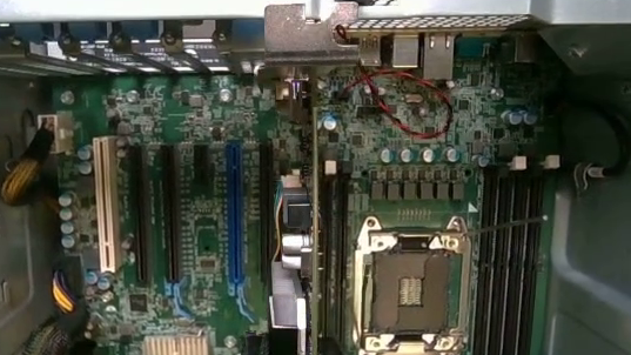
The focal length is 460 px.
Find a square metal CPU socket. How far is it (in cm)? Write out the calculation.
Pixel: (408, 293)
Endpoints: (354, 292), (469, 292)
Apparent size = 469 - 354 = 115 px
Actual size ≈ 7.7 cm
Distance from the camera = focal length * actual size / apparent size = 460 * 7.7 / 115 = 30.8 cm
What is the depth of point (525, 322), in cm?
30.3
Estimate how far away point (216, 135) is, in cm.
29.2
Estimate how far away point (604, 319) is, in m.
0.255
